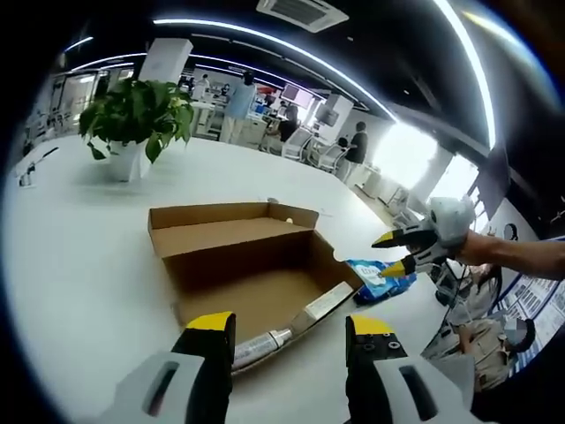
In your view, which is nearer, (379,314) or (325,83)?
(379,314)

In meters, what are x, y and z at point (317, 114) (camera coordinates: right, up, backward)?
(0.508, 2.148, -3.031)

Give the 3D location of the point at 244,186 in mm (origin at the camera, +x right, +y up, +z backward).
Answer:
(-151, 134, -585)

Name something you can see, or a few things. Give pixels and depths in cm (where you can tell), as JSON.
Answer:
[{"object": "potted green plant", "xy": [132, 114]}, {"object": "table", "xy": [79, 248]}, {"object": "brown cardboard shoe box", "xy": [243, 256], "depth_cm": 28.8}]

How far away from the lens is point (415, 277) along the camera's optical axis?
49.9cm

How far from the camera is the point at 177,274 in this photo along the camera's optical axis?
0.212 m

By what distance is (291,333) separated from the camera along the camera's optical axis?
24.8cm

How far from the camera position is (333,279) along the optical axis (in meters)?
0.350

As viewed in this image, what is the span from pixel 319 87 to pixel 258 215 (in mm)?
5845

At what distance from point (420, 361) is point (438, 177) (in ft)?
14.948

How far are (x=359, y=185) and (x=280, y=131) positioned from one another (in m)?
2.456

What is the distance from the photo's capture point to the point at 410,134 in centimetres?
354.3

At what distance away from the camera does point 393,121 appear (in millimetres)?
3887

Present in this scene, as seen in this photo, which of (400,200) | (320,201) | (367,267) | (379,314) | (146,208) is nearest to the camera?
(146,208)

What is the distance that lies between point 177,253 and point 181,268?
0.027 metres

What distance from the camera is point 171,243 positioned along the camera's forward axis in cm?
22.8

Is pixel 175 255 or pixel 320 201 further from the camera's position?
pixel 320 201

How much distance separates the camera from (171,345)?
0.174 meters
